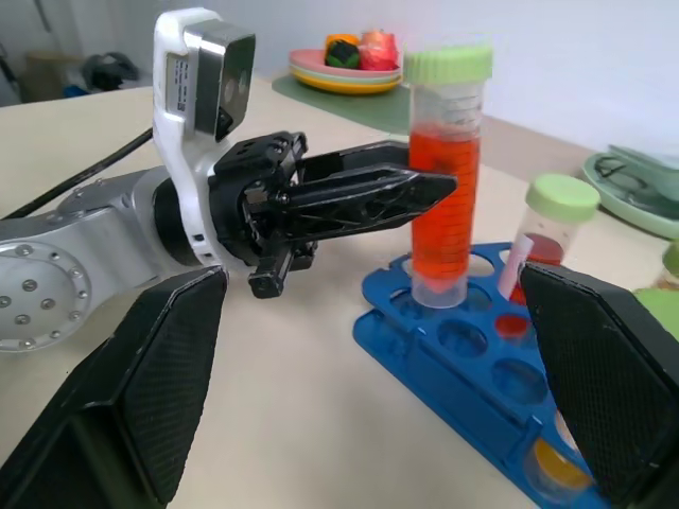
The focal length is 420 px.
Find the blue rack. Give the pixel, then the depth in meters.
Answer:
(477,381), 0.202 meters

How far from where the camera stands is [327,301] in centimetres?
30.2

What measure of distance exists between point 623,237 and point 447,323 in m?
0.29

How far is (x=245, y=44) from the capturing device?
17.2 centimetres

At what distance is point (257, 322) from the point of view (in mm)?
282

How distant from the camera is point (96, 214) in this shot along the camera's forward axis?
184 millimetres

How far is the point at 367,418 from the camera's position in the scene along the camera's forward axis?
232mm

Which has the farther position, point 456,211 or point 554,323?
point 456,211

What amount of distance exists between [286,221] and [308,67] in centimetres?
57.8

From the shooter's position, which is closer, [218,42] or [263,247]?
[218,42]

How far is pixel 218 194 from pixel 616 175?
48.9 centimetres

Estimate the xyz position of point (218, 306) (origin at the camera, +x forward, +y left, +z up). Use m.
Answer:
(0.094, 0.025, -0.012)

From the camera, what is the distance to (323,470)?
207mm

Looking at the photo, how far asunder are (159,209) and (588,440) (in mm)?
188

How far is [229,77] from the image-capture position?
0.17 metres

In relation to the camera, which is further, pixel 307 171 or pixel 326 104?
pixel 326 104

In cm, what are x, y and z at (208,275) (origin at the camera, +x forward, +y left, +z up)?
(9.1, 2.7, -0.4)

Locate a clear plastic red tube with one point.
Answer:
(446,233)

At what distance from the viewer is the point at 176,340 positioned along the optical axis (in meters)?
0.07
